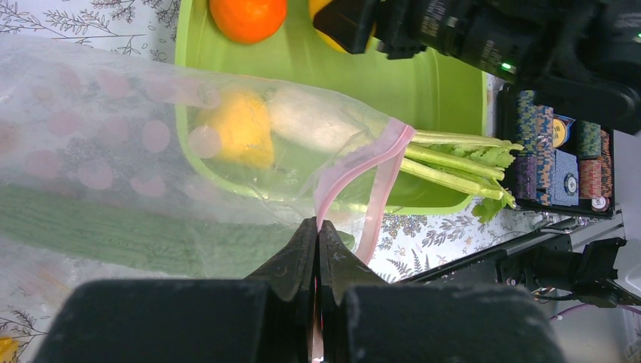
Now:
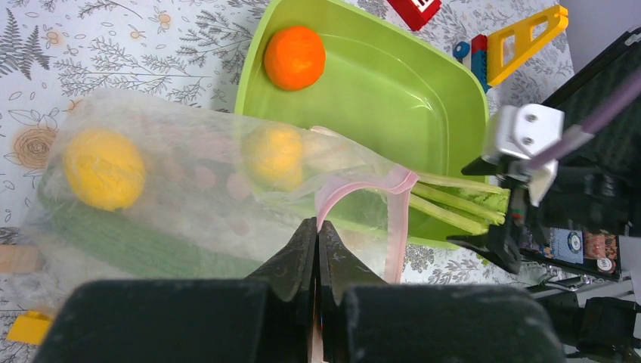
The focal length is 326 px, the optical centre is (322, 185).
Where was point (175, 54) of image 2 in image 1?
[91, 7]
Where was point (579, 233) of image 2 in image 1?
[575, 174]
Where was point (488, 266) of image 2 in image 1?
[483, 221]
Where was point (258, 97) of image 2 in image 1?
[209, 53]
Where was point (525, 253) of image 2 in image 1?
[522, 204]
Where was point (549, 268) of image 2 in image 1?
[545, 215]
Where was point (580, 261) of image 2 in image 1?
[575, 202]
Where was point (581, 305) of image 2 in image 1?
[576, 249]
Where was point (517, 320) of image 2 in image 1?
on the gripper
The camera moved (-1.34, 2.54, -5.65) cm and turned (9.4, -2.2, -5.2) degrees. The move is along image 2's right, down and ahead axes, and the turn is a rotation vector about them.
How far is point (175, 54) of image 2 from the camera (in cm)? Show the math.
In image 1: (91, 7)
Lens distortion: small
Without the rotation = (91, 7) rotated by (-9.4, 2.2, 5.2) degrees = (138, 57)
Parallax in x = 138 - 175 = -37 px
Pixels from centre = 138 - 322 = -184 px
Depth = (focal length * move right - pixels from centre * move ahead) / parallax = (326 * (-1.34) - (-184) * (-5.65)) / (-37) = (-436.84 - 1039.6) / (-37) = -1476.44 / (-37) = 39.9 cm
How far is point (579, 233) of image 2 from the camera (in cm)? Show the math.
In image 1: (575, 174)
Lens distortion: small
Without the rotation = (575, 174) rotated by (-9.4, 2.2, 5.2) degrees = (597, 253)
Parallax in y = 253 - 233 = 20 px
Pixels from centre = 253 - 185 = 68 px
Depth = (focal length * move down - pixels from centre * move ahead) / parallax = (326 * 2.54 - 68 * (-5.65)) / 20 = (828.04 - (-384.2)) / 20 = 1212.24 / 20 = 60.6 cm
